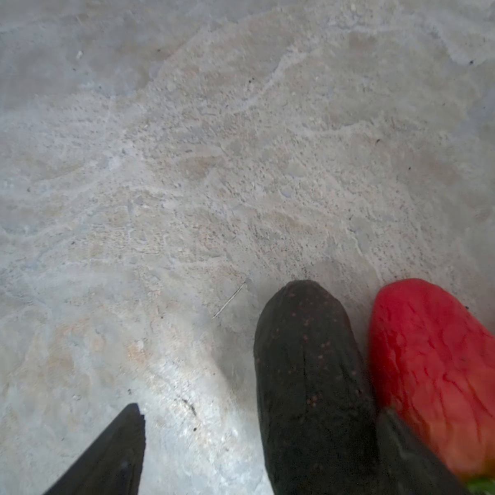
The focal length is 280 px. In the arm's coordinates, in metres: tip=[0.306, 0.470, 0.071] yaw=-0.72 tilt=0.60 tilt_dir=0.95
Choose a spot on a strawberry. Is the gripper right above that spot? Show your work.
Strawberry: at (449, 376)
Going straight down, the gripper lands at: (270, 414)
Offset right in the picture: about 0.064 m
Offset up in the picture: about 0.010 m
Picture right, in the arm's axes = (cos(yaw), sin(yaw)) = (cos(-0.72), sin(-0.72)) = (0.752, -0.659)
Picture up, in the arm's axes = (-sin(yaw), cos(yaw)) = (0.659, 0.752)
Move = offset right * picture right + offset up * picture up = 0.064 * (0.752, -0.659) + 0.010 * (0.659, 0.752) = (0.055, -0.035) m
Goal = tip + move = (0.306, 0.470) + (0.055, -0.035) = (0.361, 0.435) m
Length of the move = sqrt(0.055^2 + (-0.035)^2) = 0.065 m
Lined up (within 0.02 m)? 0.065 >= 0.02, so no
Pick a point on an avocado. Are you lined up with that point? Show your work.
Avocado: at (307, 376)
Going straight down, the gripper lands at: (270, 414)
Offset right in the picture: about 0.013 m
Offset up in the picture: about 0.011 m
Picture right, in the arm's axes = (cos(yaw), sin(yaw)) = (cos(-0.72), sin(-0.72)) = (0.752, -0.659)
Picture up, in the arm's axes = (-sin(yaw), cos(yaw)) = (0.659, 0.752)
Move = offset right * picture right + offset up * picture up = 0.013 * (0.752, -0.659) + 0.011 * (0.659, 0.752) = (0.017, 0.000) m
Goal = tip + move = (0.306, 0.470) + (0.017, 0.000) = (0.323, 0.470) m
Length of the move = sqrt(0.017^2 + 0.000^2) = 0.017 m
Lined up (within 0.02 m)? 0.017 < 0.02, so yes
